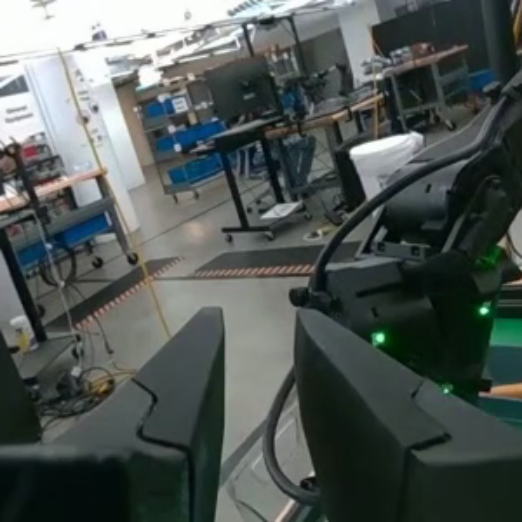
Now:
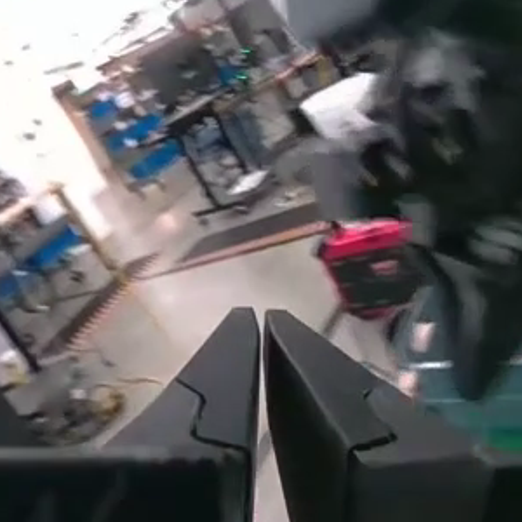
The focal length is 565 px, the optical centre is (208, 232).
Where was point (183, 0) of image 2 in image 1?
[256, 24]
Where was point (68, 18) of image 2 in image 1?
[146, 17]
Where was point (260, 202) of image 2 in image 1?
[286, 232]
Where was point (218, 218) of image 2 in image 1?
[243, 238]
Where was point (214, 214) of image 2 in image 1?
[241, 234]
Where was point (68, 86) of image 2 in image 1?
[129, 79]
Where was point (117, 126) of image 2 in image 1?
[168, 128]
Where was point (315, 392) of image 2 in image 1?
on the gripper
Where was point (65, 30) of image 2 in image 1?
[140, 28]
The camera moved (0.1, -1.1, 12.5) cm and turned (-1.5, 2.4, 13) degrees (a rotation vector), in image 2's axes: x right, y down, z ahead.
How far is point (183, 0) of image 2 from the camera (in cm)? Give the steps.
In image 1: (256, 24)
Lens distortion: small
Corrected for the turn = (256, 24) rotated by (1.5, -2.4, -13) degrees = (183, 4)
Parallax in y = 4 − 0 = 4 px, too small to triangulate
Depth by eye ≈ 549.0 cm
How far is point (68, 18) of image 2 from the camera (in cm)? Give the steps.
In image 1: (146, 17)
Lens distortion: small
Corrected for the turn = (146, 17) rotated by (1.5, -2.4, -13) degrees = (72, 21)
Parallax in x = 72 − 68 = 4 px, too small to triangulate
Depth by eye ≈ 528.3 cm
